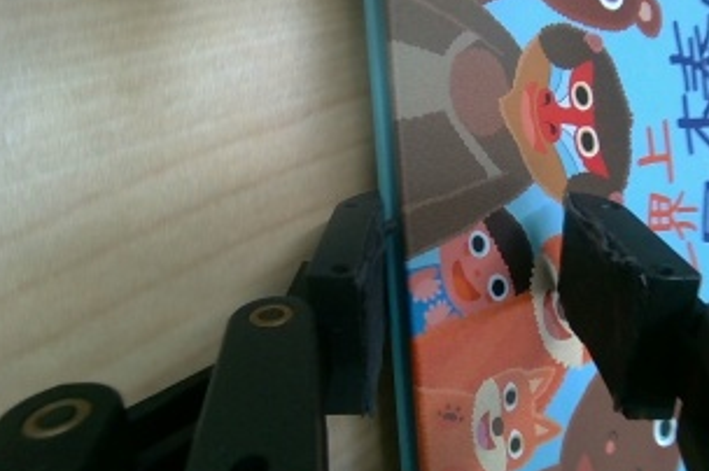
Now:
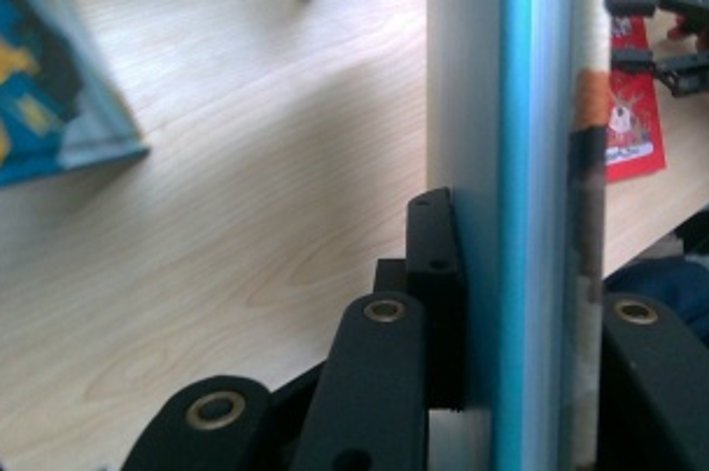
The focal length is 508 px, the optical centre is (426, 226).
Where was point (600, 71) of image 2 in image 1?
moved
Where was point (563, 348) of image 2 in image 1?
moved
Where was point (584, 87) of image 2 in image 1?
moved
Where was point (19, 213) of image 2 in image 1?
out of view
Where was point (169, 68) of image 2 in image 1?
out of view
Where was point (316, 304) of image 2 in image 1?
out of view
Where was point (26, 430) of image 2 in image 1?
out of view
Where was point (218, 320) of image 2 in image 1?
out of view
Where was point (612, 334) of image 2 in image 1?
on the gripper
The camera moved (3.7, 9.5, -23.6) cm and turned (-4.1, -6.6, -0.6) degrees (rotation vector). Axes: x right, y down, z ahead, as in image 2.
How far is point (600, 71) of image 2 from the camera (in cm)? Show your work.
Same point in image 1: it moved, so can't triangulate
Estimated depth ≈ 5.5 cm
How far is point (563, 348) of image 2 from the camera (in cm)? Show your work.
Same point in image 1: it moved, so can't triangulate
Estimated depth ≈ 5.9 cm
